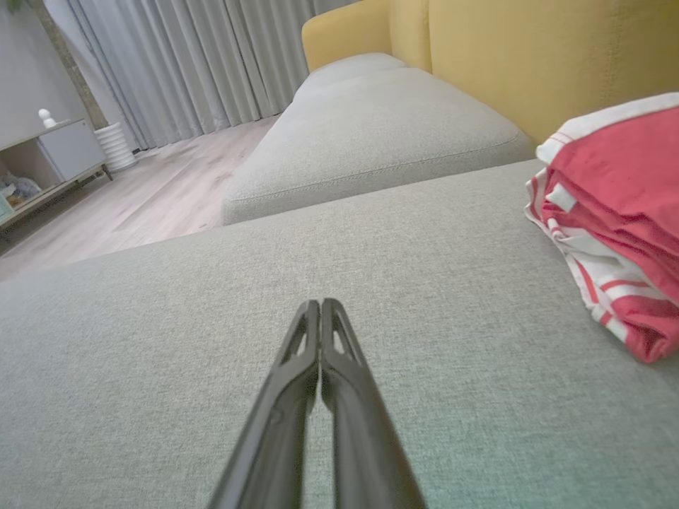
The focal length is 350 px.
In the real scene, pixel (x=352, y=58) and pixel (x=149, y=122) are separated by 231 cm, point to point.
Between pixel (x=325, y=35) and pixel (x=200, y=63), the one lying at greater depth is pixel (x=200, y=63).
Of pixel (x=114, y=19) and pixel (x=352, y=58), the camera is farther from pixel (x=114, y=19).
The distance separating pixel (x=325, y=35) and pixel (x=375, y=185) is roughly 243 cm.
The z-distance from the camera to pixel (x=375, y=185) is 59 cm.
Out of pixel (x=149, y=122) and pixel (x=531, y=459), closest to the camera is pixel (x=531, y=459).
